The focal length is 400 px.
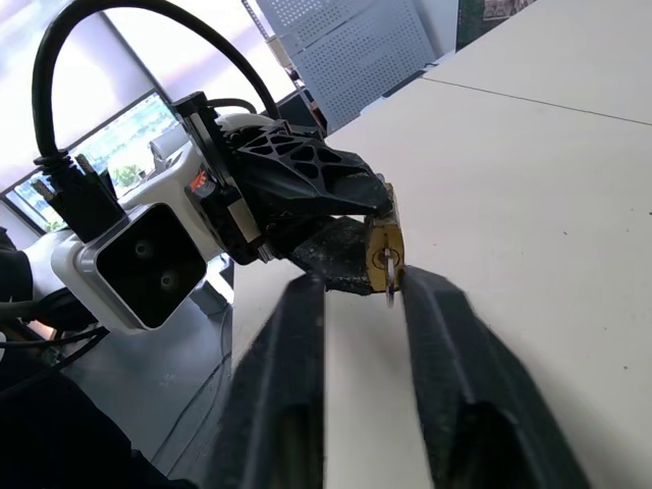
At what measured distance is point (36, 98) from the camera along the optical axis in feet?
0.45

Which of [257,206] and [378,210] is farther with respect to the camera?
[257,206]

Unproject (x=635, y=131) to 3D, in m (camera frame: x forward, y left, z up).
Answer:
(0.318, -0.251, 0.092)

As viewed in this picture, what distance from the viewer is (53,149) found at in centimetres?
14.1

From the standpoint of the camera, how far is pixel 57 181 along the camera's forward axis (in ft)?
0.47

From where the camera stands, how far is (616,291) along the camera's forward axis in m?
0.22

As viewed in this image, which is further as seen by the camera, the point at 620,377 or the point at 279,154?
the point at 620,377

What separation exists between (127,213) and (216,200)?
0.129ft

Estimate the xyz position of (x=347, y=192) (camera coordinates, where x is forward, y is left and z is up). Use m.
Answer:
(0.119, -0.008, 0.016)

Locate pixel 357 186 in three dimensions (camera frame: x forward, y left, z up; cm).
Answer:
(12.0, -1.1, 1.8)

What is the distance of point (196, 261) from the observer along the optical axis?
7.24 inches

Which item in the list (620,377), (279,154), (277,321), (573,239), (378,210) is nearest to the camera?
(277,321)

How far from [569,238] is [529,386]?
9.84 inches

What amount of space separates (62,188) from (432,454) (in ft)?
0.48

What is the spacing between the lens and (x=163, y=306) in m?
0.17

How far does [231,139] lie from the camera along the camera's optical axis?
0.565 ft

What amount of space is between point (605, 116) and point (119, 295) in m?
0.41

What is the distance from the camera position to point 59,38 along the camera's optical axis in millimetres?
141

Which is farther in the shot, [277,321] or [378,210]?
[378,210]

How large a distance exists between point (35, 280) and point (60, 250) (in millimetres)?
147

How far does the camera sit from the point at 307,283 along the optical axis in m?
0.09

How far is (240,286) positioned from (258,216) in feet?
1.09

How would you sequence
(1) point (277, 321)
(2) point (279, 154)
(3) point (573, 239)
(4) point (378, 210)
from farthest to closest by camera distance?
1. (3) point (573, 239)
2. (2) point (279, 154)
3. (4) point (378, 210)
4. (1) point (277, 321)
